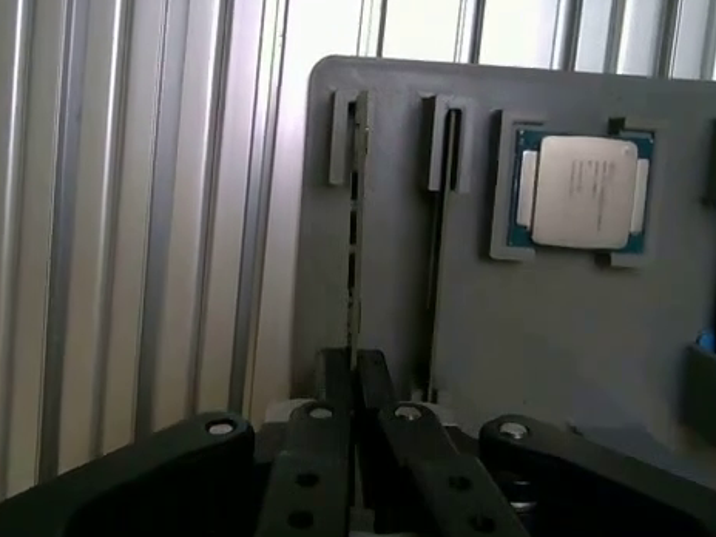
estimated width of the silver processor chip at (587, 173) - 4 centimeters
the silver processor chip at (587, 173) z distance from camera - 23 centimeters
